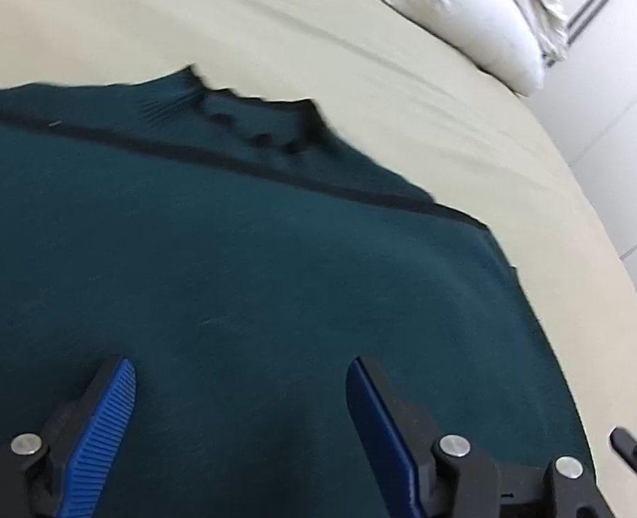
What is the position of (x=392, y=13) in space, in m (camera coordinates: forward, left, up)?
(0.885, -0.199, 0.573)

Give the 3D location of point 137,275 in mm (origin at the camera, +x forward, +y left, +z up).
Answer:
(154, 69, -7)

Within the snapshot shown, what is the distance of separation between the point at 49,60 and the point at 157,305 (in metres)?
0.183

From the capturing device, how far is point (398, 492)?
2.94 inches

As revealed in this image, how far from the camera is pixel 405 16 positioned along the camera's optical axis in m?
0.954

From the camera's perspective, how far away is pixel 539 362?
0.289 m

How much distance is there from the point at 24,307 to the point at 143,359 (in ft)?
0.153

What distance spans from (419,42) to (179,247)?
2.717 ft

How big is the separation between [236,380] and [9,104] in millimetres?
168

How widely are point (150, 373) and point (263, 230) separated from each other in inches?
3.69

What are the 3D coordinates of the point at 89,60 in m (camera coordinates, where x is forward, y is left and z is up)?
(0.225, 0.143, 0.131)

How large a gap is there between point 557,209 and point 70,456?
79.1 cm

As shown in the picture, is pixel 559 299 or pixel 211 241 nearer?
pixel 211 241

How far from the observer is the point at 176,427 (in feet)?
0.435

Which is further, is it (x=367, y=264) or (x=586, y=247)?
(x=586, y=247)

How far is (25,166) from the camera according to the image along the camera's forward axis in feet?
0.483

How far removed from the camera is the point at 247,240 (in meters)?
0.197

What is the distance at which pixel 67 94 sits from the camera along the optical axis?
182mm

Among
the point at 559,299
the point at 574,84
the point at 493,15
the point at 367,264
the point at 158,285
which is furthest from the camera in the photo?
the point at 574,84

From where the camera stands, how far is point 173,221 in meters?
0.177

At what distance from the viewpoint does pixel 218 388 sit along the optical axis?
5.90 inches

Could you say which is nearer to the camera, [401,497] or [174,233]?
[401,497]

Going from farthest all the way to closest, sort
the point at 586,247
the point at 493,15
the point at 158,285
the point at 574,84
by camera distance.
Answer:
the point at 574,84 > the point at 493,15 > the point at 586,247 > the point at 158,285
